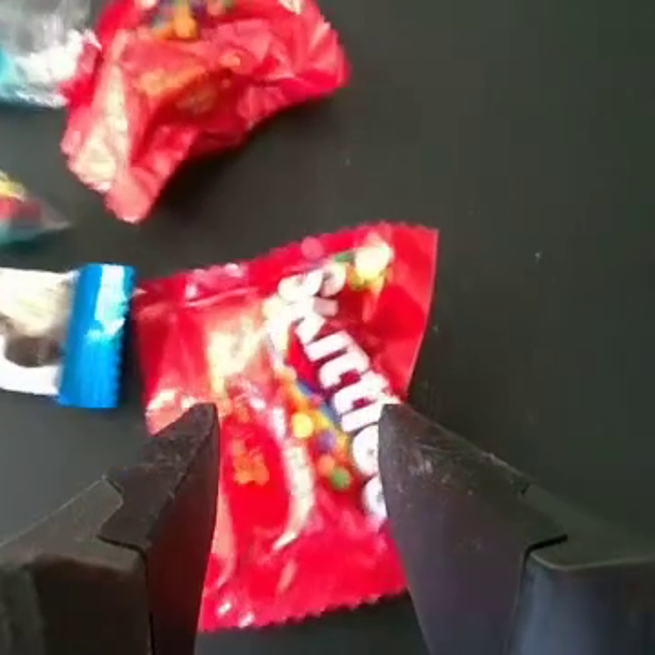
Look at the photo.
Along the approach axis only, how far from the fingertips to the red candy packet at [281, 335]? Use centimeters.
2.4 centimeters
